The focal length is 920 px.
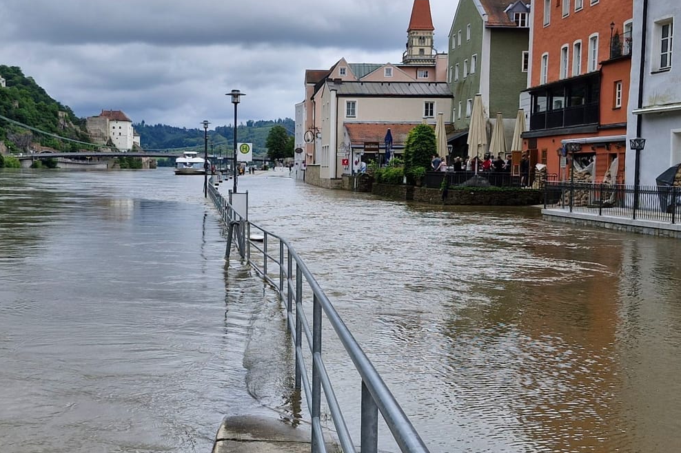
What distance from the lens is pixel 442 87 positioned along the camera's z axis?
71.7 metres

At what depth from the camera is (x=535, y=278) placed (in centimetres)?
1453

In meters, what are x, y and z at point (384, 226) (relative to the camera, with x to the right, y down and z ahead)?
(1.27, -0.01, 26.35)

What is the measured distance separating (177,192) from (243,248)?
143 ft

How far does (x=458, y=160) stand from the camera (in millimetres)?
45134

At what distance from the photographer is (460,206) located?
37.2 metres

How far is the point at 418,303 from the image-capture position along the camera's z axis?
38.6 ft

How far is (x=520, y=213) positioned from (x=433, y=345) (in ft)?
80.0

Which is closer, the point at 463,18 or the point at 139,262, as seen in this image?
the point at 139,262

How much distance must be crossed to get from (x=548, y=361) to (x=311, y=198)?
39.4 m

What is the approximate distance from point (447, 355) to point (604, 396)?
1827mm

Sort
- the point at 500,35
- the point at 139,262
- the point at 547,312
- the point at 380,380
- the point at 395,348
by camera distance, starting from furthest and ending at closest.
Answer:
1. the point at 500,35
2. the point at 139,262
3. the point at 547,312
4. the point at 395,348
5. the point at 380,380

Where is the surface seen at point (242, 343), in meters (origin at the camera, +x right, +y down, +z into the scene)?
(-0.96, 1.15, 8.96)

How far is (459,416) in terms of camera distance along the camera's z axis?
252 inches

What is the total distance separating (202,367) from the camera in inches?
306

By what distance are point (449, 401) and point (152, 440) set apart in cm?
233

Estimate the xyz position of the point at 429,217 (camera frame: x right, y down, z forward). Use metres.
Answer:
(2.93, -0.30, 30.45)

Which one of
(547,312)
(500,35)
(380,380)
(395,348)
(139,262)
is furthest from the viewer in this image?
(500,35)

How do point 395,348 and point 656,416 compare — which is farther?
point 395,348

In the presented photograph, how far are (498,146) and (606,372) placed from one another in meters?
36.0

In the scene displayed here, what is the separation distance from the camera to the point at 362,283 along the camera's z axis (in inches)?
542

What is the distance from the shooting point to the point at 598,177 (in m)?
38.0
